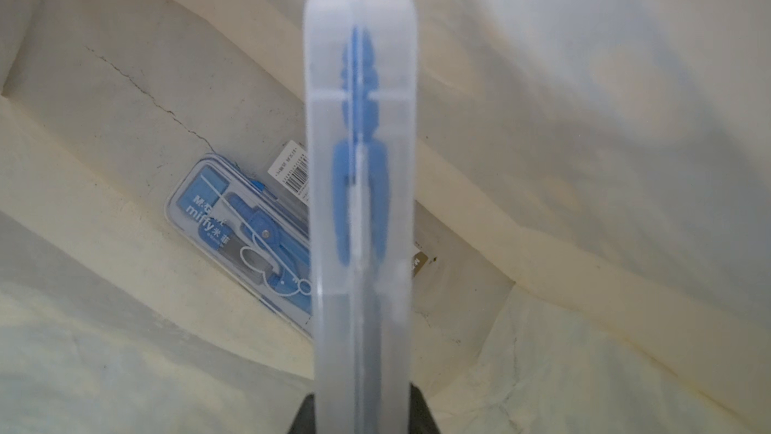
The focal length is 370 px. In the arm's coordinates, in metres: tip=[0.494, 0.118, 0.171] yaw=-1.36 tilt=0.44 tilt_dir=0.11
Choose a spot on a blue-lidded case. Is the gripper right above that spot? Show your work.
Blue-lidded case: at (235, 226)
Spot straight below the gripper: (352, 276)
Offset right in the picture ≈ -0.072 m
Offset up in the picture ≈ 0.031 m
Picture right, in the arm's axes = (cos(yaw), sin(yaw)) = (cos(-1.36), sin(-1.36)) = (0.209, -0.978)
Picture up, in the arm's axes = (-sin(yaw), cos(yaw)) = (0.978, 0.209)
Move = offset right · picture right + offset up · picture up = -0.072 · (0.209, -0.978) + 0.031 · (0.978, 0.209) = (0.015, 0.077) m
New position = tip + move = (0.494, 0.118) + (0.015, 0.077) = (0.509, 0.195) m
Distance to move = √(0.015² + 0.077²) = 0.078 m
Lined up (within 0.02 m)? 0.078 ≥ 0.02, so no
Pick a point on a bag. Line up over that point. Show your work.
Bag: at (7, 385)
Spot straight below the gripper: (352, 276)
Offset right in the picture ≈ -0.092 m
Offset up in the picture ≈ 0.004 m
Picture right, in the arm's axes = (cos(yaw), sin(yaw)) = (cos(-1.36), sin(-1.36)) = (0.209, -0.978)
Picture up, in the arm's axes = (-sin(yaw), cos(yaw)) = (0.978, 0.209)
Move = offset right · picture right + offset up · picture up = -0.092 · (0.209, -0.978) + 0.004 · (0.978, 0.209) = (-0.015, 0.091) m
New position = tip + move = (0.494, 0.118) + (-0.015, 0.091) = (0.479, 0.209) m
Distance to move = √((-0.015)² + 0.091²) = 0.092 m
Lined up before moving (within 0.02 m)? 0.092 ≥ 0.02, so no
